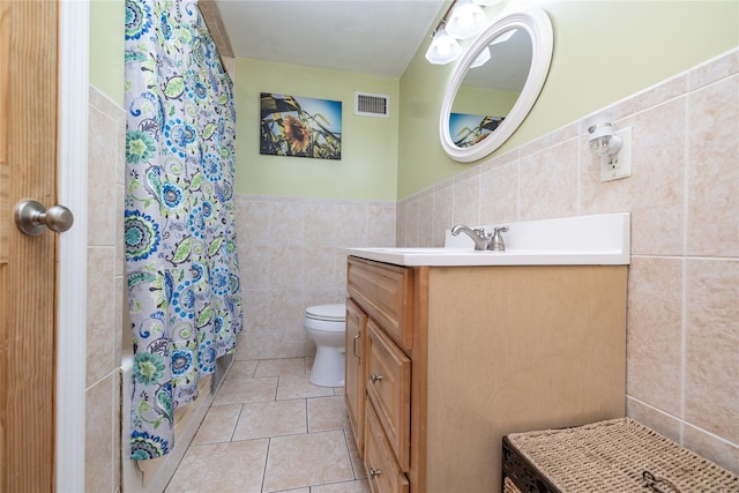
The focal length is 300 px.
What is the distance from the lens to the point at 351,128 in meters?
2.32

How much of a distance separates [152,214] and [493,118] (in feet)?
4.11

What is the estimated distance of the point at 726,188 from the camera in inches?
21.0

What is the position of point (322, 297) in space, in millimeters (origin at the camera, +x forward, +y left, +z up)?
(2285, 355, -386)

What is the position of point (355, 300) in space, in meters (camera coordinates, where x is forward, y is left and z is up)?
(1.20, 0.06, -0.22)

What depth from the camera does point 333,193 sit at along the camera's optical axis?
230 cm

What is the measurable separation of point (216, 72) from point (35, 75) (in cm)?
129

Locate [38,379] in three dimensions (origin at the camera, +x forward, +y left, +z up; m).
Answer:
(0.57, 0.62, -0.25)

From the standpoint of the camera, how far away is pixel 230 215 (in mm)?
1822

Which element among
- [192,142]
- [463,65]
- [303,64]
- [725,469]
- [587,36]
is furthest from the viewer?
[303,64]

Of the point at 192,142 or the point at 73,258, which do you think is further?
the point at 192,142

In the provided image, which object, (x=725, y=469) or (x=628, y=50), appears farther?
(x=628, y=50)

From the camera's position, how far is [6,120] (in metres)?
0.49

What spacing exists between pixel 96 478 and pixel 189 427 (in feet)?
2.06

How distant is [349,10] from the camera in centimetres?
170

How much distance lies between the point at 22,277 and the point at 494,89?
57.6 inches

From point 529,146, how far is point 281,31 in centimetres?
173

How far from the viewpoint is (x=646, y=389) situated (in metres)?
0.66

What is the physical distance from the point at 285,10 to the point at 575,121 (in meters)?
1.71

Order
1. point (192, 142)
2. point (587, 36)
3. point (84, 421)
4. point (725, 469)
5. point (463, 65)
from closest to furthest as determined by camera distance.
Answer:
point (725, 469), point (84, 421), point (587, 36), point (192, 142), point (463, 65)

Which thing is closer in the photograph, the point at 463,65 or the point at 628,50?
the point at 628,50

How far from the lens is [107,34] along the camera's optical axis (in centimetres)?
78

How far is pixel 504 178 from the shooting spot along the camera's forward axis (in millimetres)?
1130
